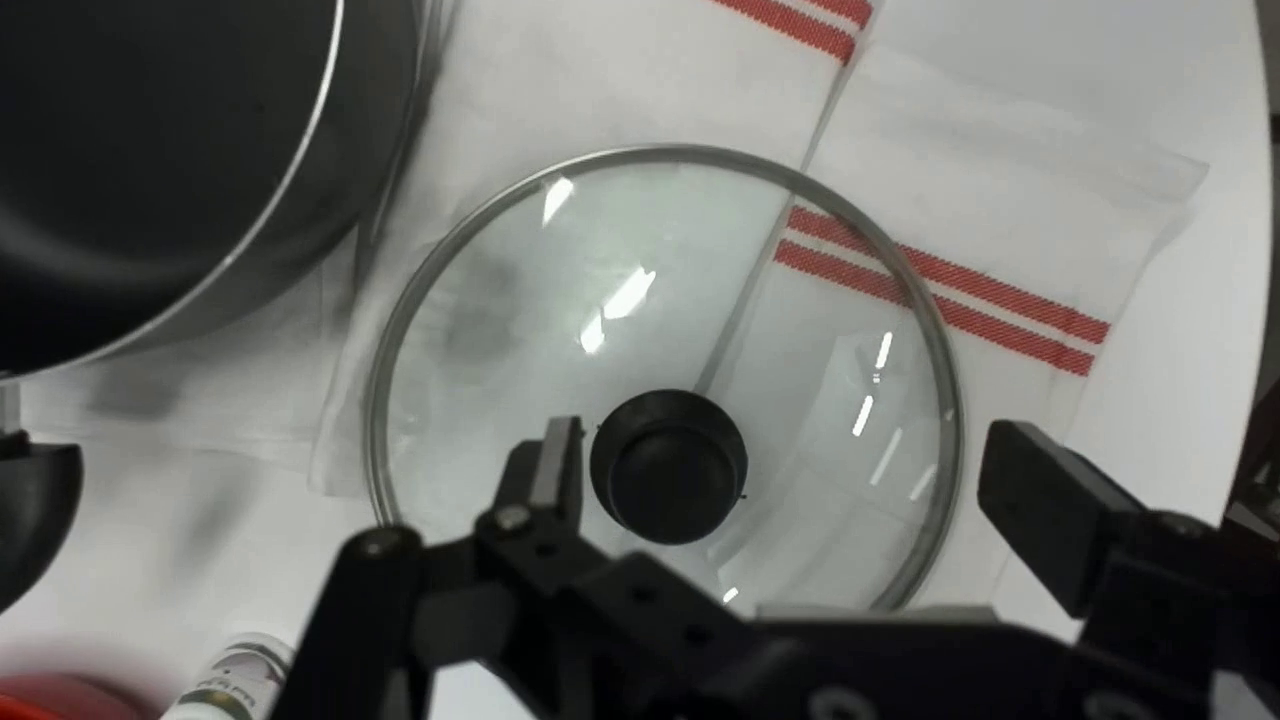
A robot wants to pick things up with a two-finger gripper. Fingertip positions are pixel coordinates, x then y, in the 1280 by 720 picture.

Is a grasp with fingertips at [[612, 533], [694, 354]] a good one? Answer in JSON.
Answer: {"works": true}

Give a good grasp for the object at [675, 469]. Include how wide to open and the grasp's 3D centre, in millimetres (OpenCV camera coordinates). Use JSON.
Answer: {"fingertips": [[573, 457], [771, 445]], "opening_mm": 76, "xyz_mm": [12, 34, 281]}

